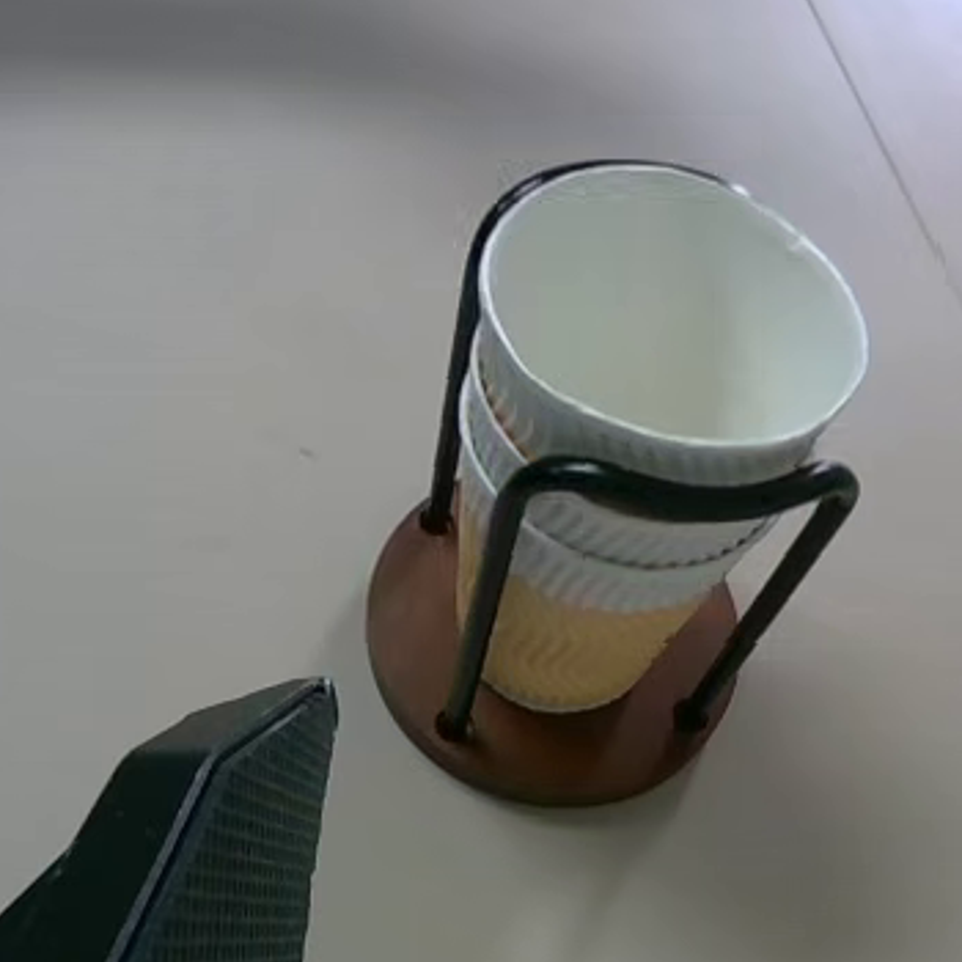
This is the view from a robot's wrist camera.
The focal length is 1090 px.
1. Tell me how far into the scene the holder sits, measured from the camera.
1) 281 millimetres
2) 1017 millimetres
3) 1937 millimetres
4) 534 millimetres
1) 281 millimetres
2. How wide should I open the fingers to get around the paper cup at pixel (674, 336)?
1) 49 millimetres
2) 75 millimetres
2) 75 millimetres
3. how far away is the paper cup at pixel (674, 336) from the camera in this shot
1) 529 millimetres
2) 243 millimetres
2) 243 millimetres
